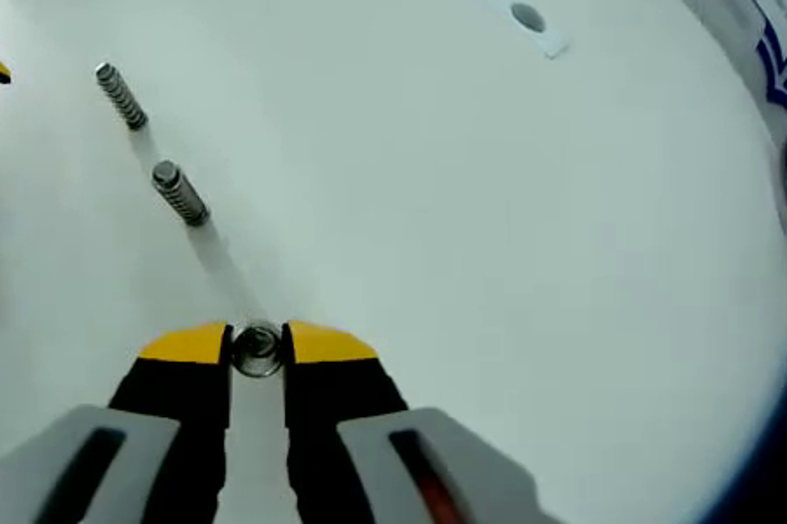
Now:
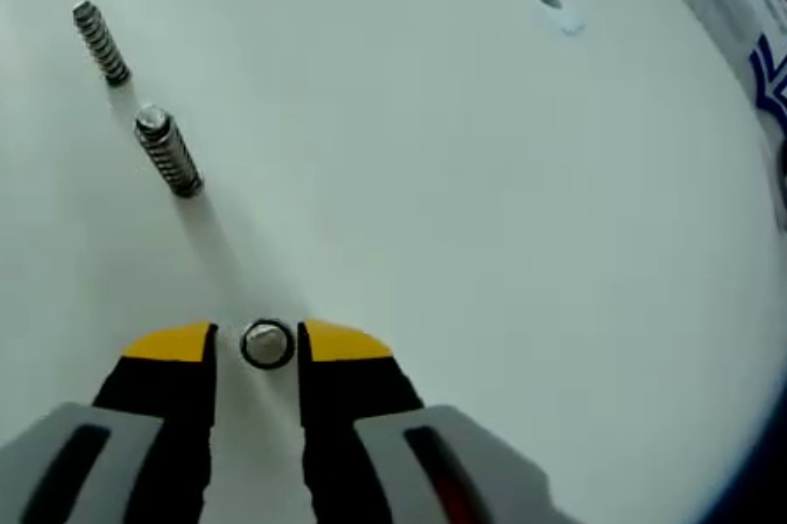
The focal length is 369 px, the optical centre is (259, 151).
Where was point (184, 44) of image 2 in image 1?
[192, 89]
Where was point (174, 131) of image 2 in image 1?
[182, 180]
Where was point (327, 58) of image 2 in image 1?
[315, 100]
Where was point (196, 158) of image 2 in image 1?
[204, 191]
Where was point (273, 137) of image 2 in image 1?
[267, 172]
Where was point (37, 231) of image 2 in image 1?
[72, 252]
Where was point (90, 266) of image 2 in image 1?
[117, 280]
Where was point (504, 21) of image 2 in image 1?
[484, 51]
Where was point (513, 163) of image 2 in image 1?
[481, 188]
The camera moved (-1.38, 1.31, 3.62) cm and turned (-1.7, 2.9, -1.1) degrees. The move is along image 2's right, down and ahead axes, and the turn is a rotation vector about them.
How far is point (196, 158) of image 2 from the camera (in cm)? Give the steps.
In image 1: (204, 191)
Lens distortion: small
Corrected for the turn = (204, 191) rotated by (1.7, -2.9, 1.1) degrees = (184, 179)
Shift in y = 179 − 158 = 21 px
Pixels from centre = 179 − 151 = 28 px
Depth = (focal length × move down − pixels from centre × move ahead) ÷ shift = (369 × 1.31 − 28 × 3.62) ÷ 21 = (483.39 − 101.36) ÷ 21 = 382.03 ÷ 21 = 18.2 cm
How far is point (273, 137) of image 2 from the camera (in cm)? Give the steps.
In image 1: (267, 172)
Lens distortion: small
Corrected for the turn = (267, 172) rotated by (1.7, -2.9, 1.1) degrees = (248, 161)
Shift in x = 248 − 273 = -25 px
Pixels from centre = 248 − 259 = -11 px
Depth = (focal length × move right − pixels from centre × move ahead) ÷ shift = (369 × (-1.38) − (-11) × 3.62) ÷ (-25) = (-509.22 − (-39.82)) ÷ (-25) = -469.4 ÷ (-25) = 18.8 cm
